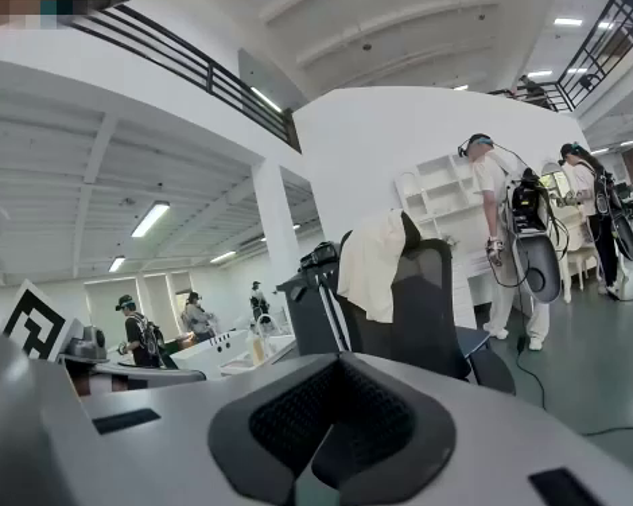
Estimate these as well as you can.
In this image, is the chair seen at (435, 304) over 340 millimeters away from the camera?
Yes
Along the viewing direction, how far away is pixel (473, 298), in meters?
~1.973 meters
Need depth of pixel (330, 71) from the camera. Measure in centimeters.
~424.9 centimeters
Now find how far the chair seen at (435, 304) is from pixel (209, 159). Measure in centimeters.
~258.2 centimeters
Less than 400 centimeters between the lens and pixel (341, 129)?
Yes
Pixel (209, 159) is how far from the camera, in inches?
~84.2 inches
